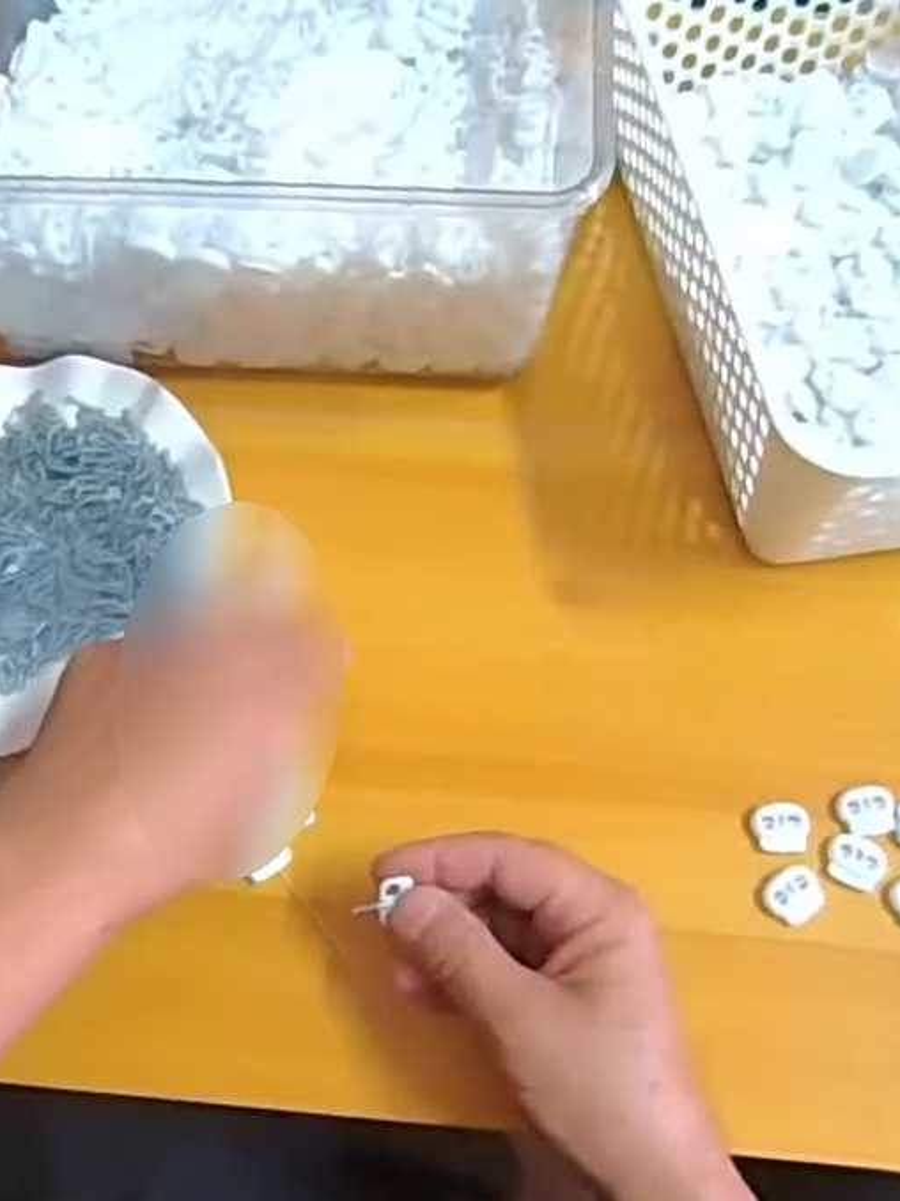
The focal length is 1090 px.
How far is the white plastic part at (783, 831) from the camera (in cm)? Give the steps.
Edges: (748, 827), (811, 827)
Physical size ≈ 2.5 cm
Size in the image = 811 − 748 = 63 px
Depth = focal length × physical size ÷ size in the image = 1090 × 2.5 ÷ 63 = 43.3 cm
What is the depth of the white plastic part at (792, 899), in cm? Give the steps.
Edges: (758, 897), (825, 897)
Physical size ≈ 2.6 cm
Size in the image = 825 − 758 = 67 px
Depth = focal length × physical size ÷ size in the image = 1090 × 2.6 ÷ 67 = 42.3 cm
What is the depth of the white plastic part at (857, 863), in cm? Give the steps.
Edges: (825, 863), (889, 863)
Physical size ≈ 2.5 cm
Size in the image = 889 − 825 = 64 px
Depth = focal length × physical size ÷ size in the image = 1090 × 2.5 ÷ 64 = 42.6 cm
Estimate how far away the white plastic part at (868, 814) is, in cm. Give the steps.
Edges: (833, 807), (896, 807)
Physical size ≈ 2.5 cm
Size in the image = 896 − 833 = 63 px
Depth = focal length × physical size ÷ size in the image = 1090 × 2.5 ÷ 63 = 43.3 cm
